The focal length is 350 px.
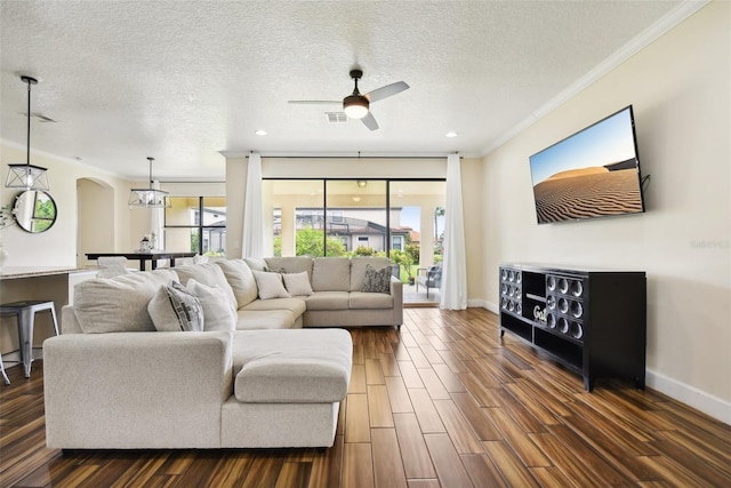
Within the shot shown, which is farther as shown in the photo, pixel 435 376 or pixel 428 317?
pixel 428 317

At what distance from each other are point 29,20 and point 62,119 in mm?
2310

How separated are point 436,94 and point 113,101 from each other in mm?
3347

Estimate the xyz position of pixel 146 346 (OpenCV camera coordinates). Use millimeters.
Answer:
(-1079, 507, 1716)

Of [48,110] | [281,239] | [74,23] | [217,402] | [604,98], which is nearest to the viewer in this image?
[217,402]

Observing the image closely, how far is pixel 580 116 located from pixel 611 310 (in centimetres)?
194

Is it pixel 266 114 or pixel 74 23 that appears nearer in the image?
pixel 74 23

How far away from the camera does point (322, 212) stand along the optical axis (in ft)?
19.8

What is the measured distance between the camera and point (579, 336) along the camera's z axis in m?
2.65

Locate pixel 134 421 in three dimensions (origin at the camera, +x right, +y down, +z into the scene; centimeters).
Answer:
(-115, 88, 172)

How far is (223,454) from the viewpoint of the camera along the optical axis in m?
1.77

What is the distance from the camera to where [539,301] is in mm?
3363

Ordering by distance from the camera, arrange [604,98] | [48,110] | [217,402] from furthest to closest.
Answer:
1. [48,110]
2. [604,98]
3. [217,402]

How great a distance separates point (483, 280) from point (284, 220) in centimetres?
357

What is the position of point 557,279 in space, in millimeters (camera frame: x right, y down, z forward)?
(1633, 300, 2951)

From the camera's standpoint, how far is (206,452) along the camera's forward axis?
1785 millimetres

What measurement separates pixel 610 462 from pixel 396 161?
16.3 ft

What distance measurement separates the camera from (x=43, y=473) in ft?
5.33

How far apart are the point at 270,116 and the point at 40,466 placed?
3577 millimetres

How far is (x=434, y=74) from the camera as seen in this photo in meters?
3.09

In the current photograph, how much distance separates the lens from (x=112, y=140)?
16.4 ft

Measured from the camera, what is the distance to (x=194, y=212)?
8.02 metres
